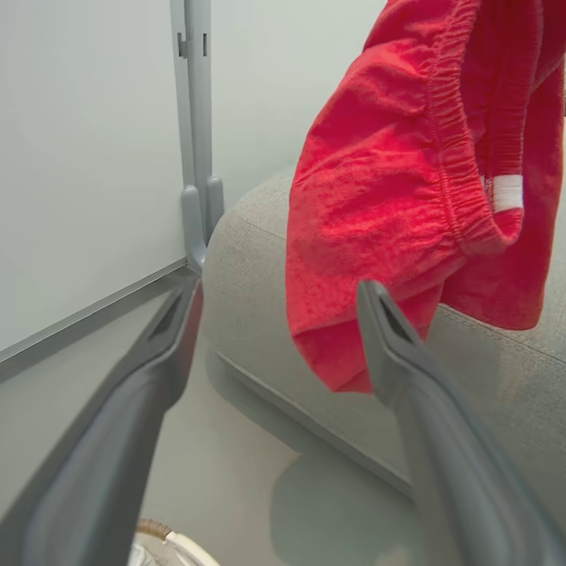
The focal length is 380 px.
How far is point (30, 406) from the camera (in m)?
0.59
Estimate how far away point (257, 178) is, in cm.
91.8
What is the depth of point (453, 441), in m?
0.06
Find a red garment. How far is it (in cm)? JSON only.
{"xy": [427, 174], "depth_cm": 18.1}
